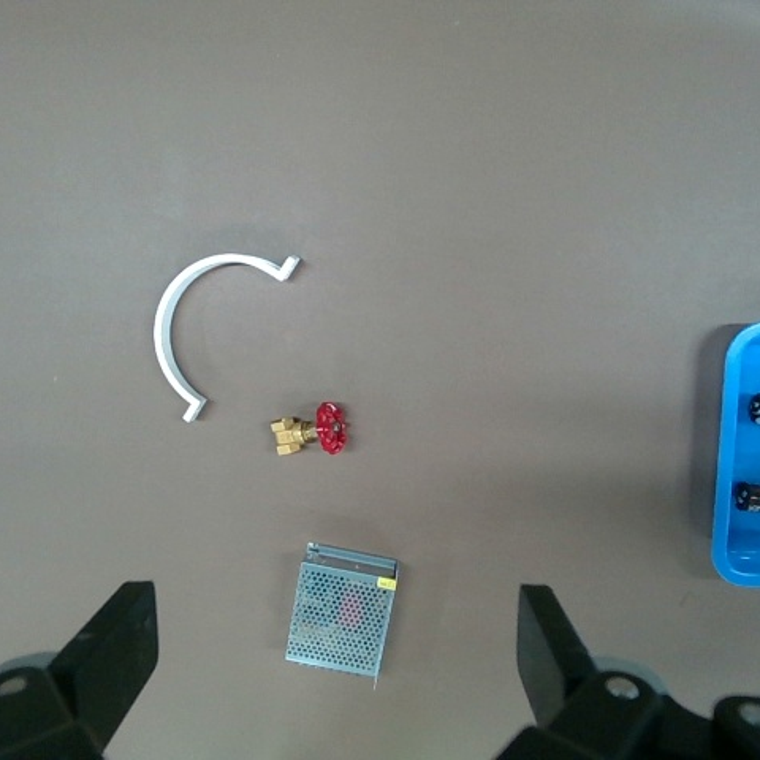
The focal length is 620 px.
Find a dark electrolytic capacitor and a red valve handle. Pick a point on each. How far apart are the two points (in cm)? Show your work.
Dark electrolytic capacitor: pixel (752, 497), depth ≈ 60.1 cm
Red valve handle: pixel (330, 423), depth ≈ 60.0 cm
Difference across the image ≈ 42.3 cm
Depth difference = 60.1 - 60.0 = 0.1 cm
Total distance = sqrt(difference across the image^2 + depth difference^2) = sqrt(42.3^2 + 0.1^2) = 42.3 cm
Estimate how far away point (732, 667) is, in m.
0.650
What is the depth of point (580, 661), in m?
0.116
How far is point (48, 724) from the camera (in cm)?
9.0
